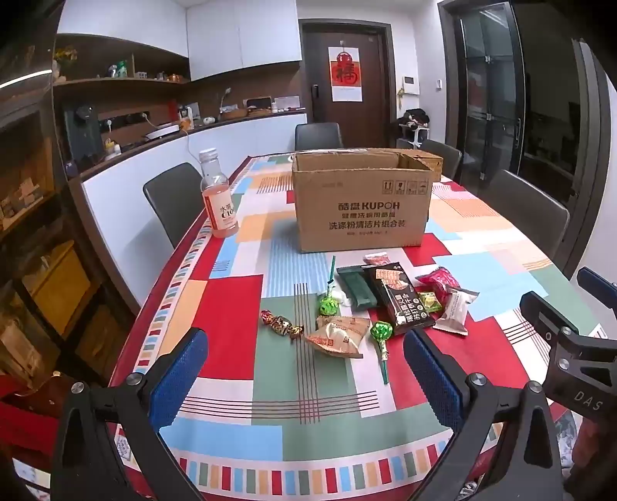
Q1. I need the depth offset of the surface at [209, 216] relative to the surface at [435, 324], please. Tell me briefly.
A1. About 20.9 centimeters further away.

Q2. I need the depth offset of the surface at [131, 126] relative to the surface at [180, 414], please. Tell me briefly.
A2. About 98.6 centimeters further away.

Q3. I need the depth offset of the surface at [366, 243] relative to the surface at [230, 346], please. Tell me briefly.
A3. About 13.2 centimeters further away.

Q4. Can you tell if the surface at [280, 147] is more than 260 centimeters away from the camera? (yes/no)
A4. no

